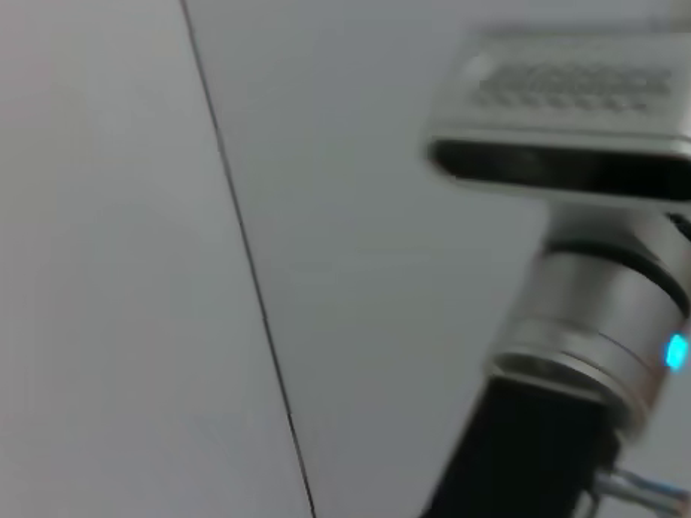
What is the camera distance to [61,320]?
0.59 metres

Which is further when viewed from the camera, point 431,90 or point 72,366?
point 431,90

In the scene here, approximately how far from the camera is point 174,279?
70.7 cm

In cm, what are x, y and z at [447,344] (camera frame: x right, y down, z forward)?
(8.9, 7.5, 79.3)

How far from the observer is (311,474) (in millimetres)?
859

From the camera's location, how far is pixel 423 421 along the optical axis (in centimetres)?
81.6

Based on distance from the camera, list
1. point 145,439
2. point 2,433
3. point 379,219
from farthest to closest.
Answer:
point 379,219, point 145,439, point 2,433

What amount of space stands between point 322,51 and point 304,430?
34.6 cm

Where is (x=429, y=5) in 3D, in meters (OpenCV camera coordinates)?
(0.067, -0.202, 0.737)

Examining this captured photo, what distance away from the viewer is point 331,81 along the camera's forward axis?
767 millimetres

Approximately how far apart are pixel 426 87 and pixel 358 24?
76 mm

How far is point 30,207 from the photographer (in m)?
0.57

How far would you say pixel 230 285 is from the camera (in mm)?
778

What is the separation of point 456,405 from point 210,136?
31.9 cm

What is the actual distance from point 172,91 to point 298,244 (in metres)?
0.17

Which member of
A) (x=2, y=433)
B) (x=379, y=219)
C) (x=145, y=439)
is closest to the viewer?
(x=2, y=433)

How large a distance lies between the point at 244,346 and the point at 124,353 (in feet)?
0.54

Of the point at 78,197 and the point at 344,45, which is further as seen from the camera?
the point at 344,45

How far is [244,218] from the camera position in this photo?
2.640 ft

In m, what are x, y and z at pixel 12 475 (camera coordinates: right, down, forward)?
(-0.198, 0.129, 0.535)

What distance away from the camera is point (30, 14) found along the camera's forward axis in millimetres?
602

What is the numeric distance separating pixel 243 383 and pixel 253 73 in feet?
0.87

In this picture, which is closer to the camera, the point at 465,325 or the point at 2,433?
the point at 2,433
